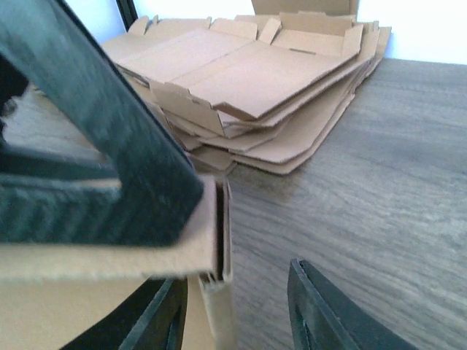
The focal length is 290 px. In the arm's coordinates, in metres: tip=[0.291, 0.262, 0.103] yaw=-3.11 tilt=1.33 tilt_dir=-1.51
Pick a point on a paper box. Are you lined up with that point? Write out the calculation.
Paper box: at (55, 297)
Going straight down, the gripper lands at: (236, 277)
Offset right in the image ≈ -0.142 m
Offset up in the image ≈ 0.047 m (measured parallel to the ground, though from here the point appears below the landing spot)
Image right, in the arm's axes = (cos(yaw), sin(yaw)) = (cos(-3.11), sin(-3.11)) = (-1.000, -0.032)
Image up, in the arm's axes = (-sin(yaw), cos(yaw)) = (0.032, -1.000)
Move = offset right × image right + offset up × image up = -0.142 × (-1.000, -0.032) + 0.047 × (0.032, -1.000) = (0.144, -0.042) m
New position = tip + move = (0.291, 0.262) + (0.144, -0.042) = (0.435, 0.220) m
Length of the move = √(0.144² + (-0.042)²) = 0.150 m
Lined up (within 0.02 m)? 0.150 ≥ 0.02, so no
